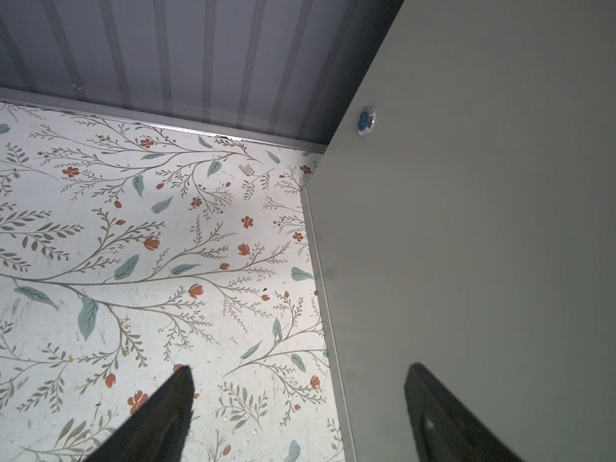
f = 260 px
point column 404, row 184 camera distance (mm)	212
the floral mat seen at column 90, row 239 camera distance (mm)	276
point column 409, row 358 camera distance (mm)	207
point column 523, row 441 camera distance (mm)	137
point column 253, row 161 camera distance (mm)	411
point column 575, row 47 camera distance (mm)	115
